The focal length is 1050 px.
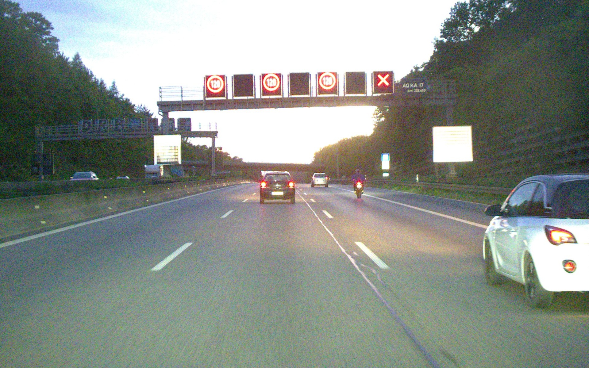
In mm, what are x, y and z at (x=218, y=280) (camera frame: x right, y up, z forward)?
(-1020, -1378, 14493)

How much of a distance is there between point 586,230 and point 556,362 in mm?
1906

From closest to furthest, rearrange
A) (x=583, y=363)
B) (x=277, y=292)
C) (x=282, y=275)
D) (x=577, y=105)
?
(x=583, y=363)
(x=277, y=292)
(x=282, y=275)
(x=577, y=105)

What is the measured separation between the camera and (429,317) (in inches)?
431

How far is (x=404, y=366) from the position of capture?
8.24 m

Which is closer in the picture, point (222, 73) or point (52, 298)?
point (52, 298)

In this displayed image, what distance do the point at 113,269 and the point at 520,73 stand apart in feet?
190

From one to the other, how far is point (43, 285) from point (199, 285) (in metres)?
2.08

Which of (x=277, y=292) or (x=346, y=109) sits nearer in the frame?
(x=277, y=292)

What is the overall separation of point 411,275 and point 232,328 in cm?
563

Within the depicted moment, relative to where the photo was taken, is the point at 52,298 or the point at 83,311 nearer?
the point at 83,311

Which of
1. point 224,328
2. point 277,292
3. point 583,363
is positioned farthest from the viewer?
point 277,292

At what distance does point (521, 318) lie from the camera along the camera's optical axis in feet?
35.8

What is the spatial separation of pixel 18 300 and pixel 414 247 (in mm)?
10239

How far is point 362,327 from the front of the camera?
33.7 ft

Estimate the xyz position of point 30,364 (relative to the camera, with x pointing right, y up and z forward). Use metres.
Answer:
(-2.06, -1.44, 8.28)

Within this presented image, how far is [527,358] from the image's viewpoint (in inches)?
342

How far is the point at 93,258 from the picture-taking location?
18.2 m

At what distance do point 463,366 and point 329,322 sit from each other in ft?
8.06

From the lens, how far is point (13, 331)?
998cm

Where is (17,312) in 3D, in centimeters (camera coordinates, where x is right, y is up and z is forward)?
(-296, -141, 1131)

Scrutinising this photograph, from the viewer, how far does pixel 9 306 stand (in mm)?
11802

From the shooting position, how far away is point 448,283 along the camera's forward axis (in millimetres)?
14319
